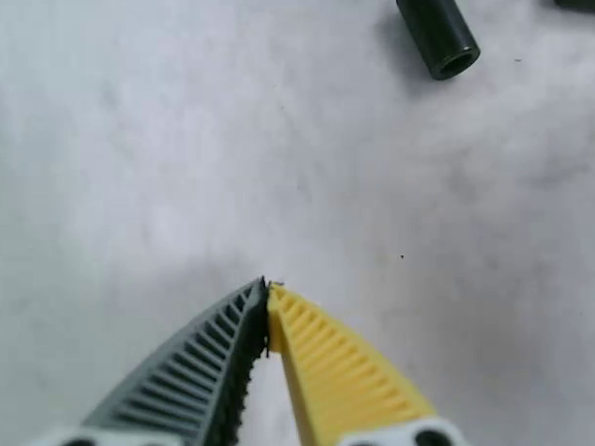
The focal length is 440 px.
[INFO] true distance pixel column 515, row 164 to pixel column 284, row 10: 0.10 metres.
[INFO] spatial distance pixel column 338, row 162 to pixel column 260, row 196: 0.03 metres.
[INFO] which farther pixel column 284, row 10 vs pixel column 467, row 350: Pixel column 284, row 10.
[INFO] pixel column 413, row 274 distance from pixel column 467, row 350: 0.03 metres.
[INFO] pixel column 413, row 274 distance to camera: 0.15 metres.
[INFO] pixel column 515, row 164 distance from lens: 0.15 metres.
